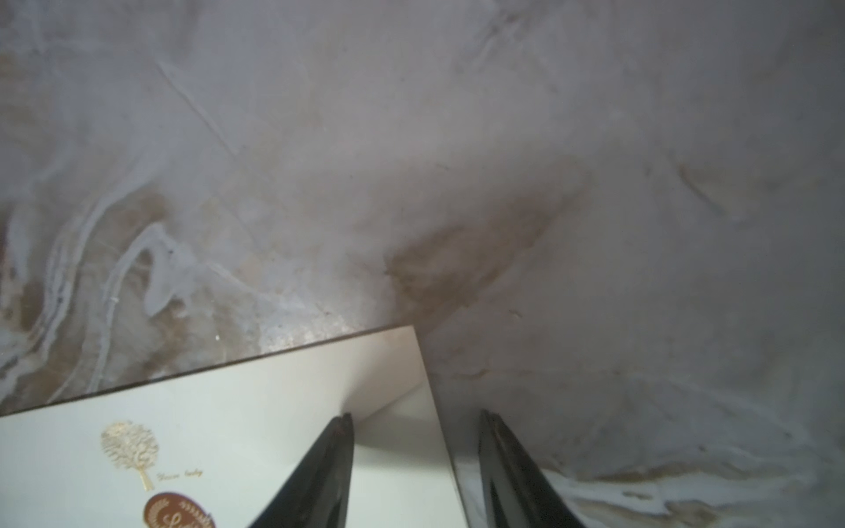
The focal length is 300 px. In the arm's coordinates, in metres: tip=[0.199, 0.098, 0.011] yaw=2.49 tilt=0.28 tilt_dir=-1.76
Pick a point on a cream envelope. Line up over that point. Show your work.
Cream envelope: at (209, 437)
Going straight down, the gripper lands at: (418, 426)
Error right in the image ≈ -0.075 m
Error up in the image ≈ -0.011 m
Image right, in the arm's axes = (cos(yaw), sin(yaw)) = (cos(2.49), sin(2.49)) = (-0.795, 0.606)
Image up, in the arm's axes = (-sin(yaw), cos(yaw)) = (-0.606, -0.795)
Move = error right × image right + error up × image up = -0.075 × (-0.795, 0.606) + (-0.011) × (-0.606, -0.795) = (0.066, -0.037) m
Goal = tip + move = (0.199, 0.098) + (0.066, -0.037) = (0.265, 0.061) m
Length of the move = √(0.066² + (-0.037)²) = 0.076 m
Lined up before moving (within 0.02 m)? 0.076 ≥ 0.02, so no
